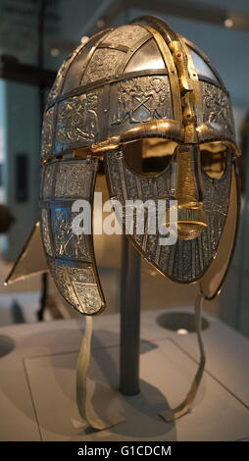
How long would the metal nose piece be if I held it up to a ruler? In inches, please. Roughly is fine.
Answer:
4 inches
What's the camera's distance to the white fabric strip at <198, 375>?
Options: 47 inches | 25 inches | 86 inches | 159 inches
Answer:
25 inches
How wide should I open the fingers to get around the metal display stand? In inches, please. Roughly is fine.
Answer:
1 inch
Estimate the true distance between the gold trim strip at <194, 83> and the reconstructed sutton hoo helmet at <131, 137>.
Options: 2 inches | 6 inches | 4 inches | 10 inches
Answer:
4 inches
I need the length of the reconstructed sutton hoo helmet at <131, 137>.
Options: 16 inches | 25 inches
Answer:
16 inches
Any idea how wide the reconstructed sutton hoo helmet at <131, 137> is?
Options: 2 inches | 4 inches | 1 inch | 8 inches
Answer:
8 inches
